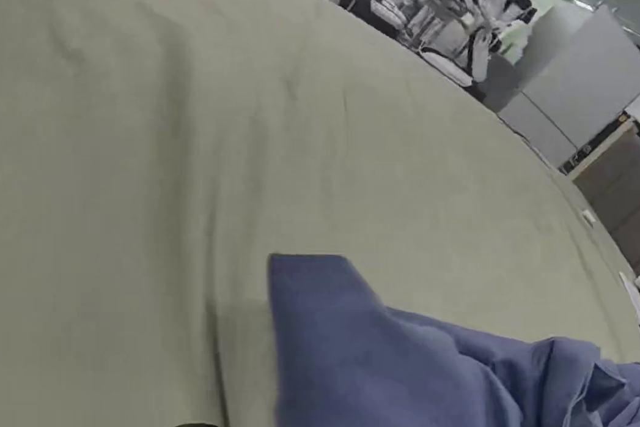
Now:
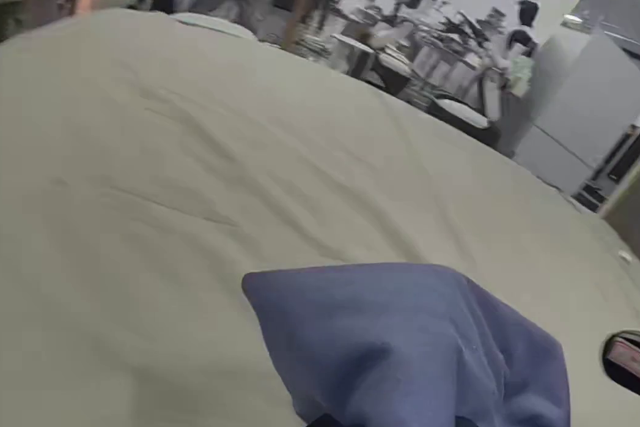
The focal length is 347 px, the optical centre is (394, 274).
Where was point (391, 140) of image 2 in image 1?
[285, 13]
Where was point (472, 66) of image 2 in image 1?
[466, 25]
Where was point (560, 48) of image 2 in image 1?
[560, 19]
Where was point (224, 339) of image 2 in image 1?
out of view
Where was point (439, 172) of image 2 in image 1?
[332, 47]
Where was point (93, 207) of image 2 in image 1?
out of view
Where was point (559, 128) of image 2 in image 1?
[548, 101]
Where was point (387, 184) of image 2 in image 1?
[227, 26]
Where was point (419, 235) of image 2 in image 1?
[221, 60]
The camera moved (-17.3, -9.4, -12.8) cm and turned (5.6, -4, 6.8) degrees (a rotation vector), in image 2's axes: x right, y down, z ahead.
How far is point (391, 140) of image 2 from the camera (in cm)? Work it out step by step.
In image 1: (285, 13)
Lens distortion: too large to triangulate
Estimated depth ≈ 59.2 cm
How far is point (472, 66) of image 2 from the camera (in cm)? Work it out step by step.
In image 1: (466, 25)
Lens distortion: too large to triangulate
Estimated depth ≈ 314.1 cm
